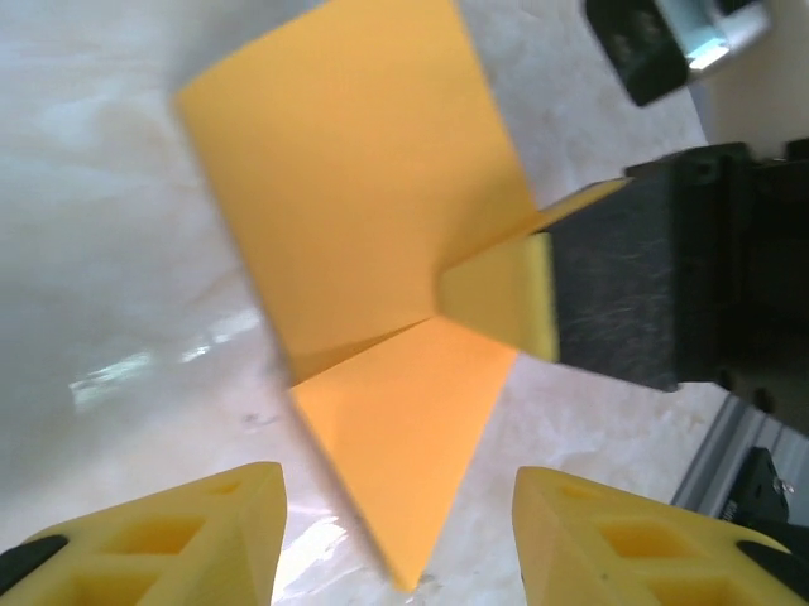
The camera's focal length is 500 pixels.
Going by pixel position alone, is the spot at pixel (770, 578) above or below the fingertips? In the photo, the spot at pixel (770, 578) is below the fingertips.
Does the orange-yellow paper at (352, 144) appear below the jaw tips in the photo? No.
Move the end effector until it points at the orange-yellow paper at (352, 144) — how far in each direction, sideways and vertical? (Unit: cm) 1.3 cm to the left and 5.2 cm up, roughly.
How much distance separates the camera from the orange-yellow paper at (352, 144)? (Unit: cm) I'd estimate 13.5 cm.
